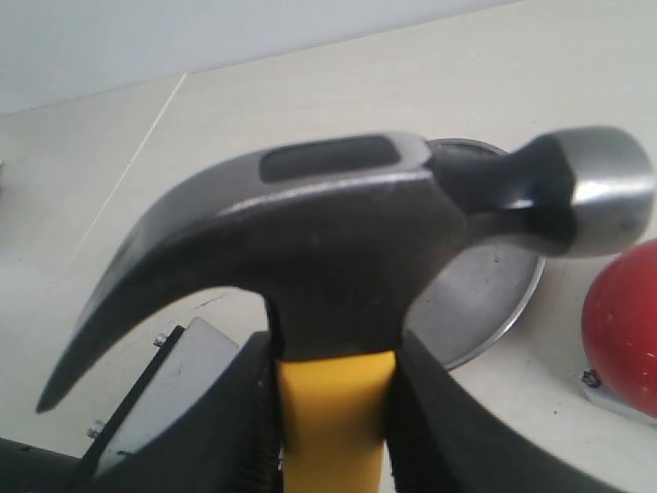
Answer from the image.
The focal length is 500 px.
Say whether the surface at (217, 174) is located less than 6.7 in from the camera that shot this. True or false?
true
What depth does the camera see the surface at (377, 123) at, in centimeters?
50.7 cm
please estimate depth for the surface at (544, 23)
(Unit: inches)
17.2 in
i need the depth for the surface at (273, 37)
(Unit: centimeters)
68.1 cm
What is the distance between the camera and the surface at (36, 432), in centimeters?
58.7 cm
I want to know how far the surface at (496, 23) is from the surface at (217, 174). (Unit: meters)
0.469 m
